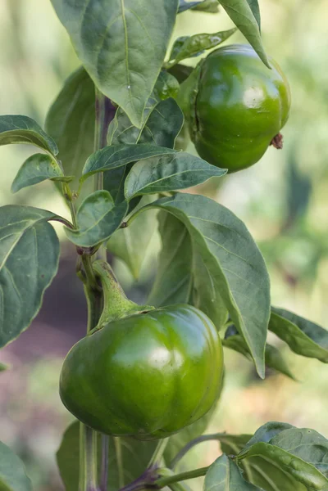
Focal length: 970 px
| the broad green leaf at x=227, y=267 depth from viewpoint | 40.4cm. |
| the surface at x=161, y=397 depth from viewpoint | 40.0cm. |
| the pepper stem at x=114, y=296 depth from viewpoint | 42.1cm. |
